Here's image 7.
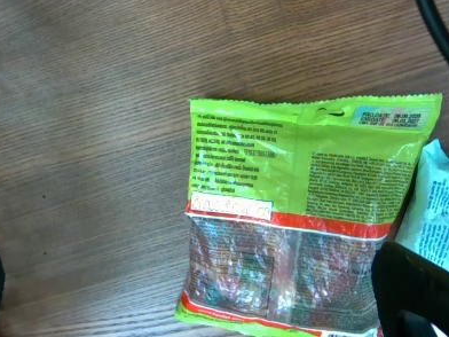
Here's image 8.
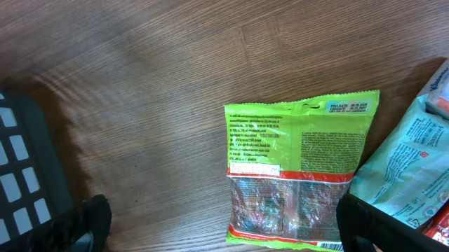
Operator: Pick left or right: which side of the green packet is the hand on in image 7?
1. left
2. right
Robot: 1. left
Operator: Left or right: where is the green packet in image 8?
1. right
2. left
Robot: 1. right
